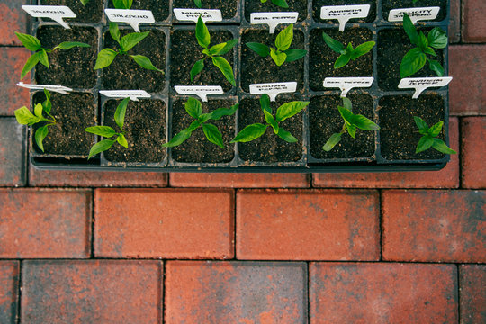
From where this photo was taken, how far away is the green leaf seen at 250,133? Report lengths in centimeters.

66.9 cm

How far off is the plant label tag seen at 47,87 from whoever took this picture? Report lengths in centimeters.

68.7 cm

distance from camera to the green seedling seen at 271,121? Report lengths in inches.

26.7 in

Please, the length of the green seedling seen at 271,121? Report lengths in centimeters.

10.5 cm

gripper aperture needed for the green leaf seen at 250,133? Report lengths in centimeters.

1.8 cm

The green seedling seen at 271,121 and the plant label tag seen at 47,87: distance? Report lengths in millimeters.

281 mm

